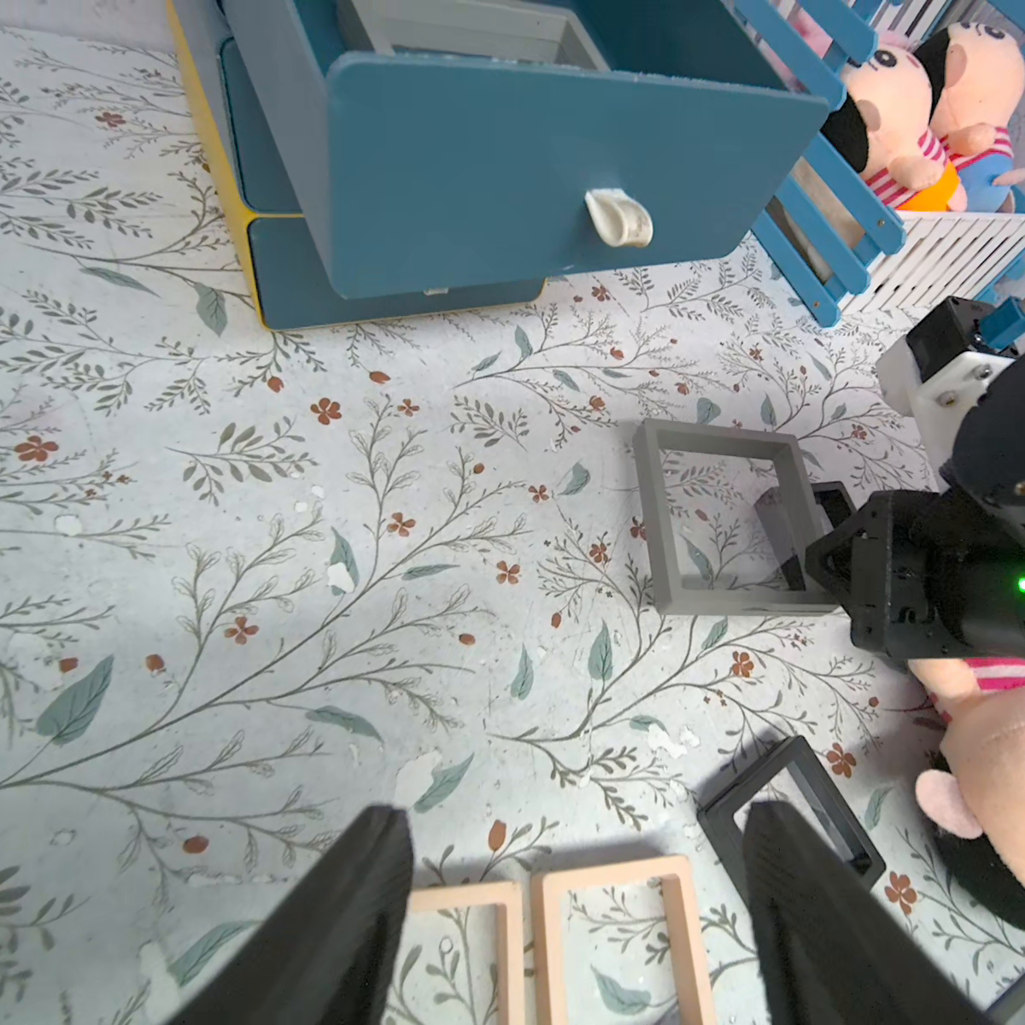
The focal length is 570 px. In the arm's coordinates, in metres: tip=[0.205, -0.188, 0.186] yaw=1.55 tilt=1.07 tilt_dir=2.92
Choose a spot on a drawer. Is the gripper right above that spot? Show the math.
Drawer: pixel (447, 158)
Spot straight below the gripper: (446, 869)
Offset right in the picture ≈ -0.044 m
Offset up in the picture ≈ 0.151 m
Picture right, in the arm's axes = (cos(yaw), sin(yaw)) = (cos(1.55), sin(1.55)) = (0.021, 1.000)
Picture up, in the arm's axes = (-sin(yaw), cos(yaw)) = (-1.000, 0.021)
Move = offset right · picture right + offset up · picture up = -0.044 · (0.021, 1.000) + 0.151 · (-1.000, 0.021) = (-0.152, -0.041) m
Target = tip + move = (0.205, -0.188) + (-0.152, -0.041) = (0.053, -0.229) m
Distance to move = √((-0.152)² + (-0.041)²) = 0.157 m
Lined up (within 0.02 m)? 0.157 ≥ 0.02, so no
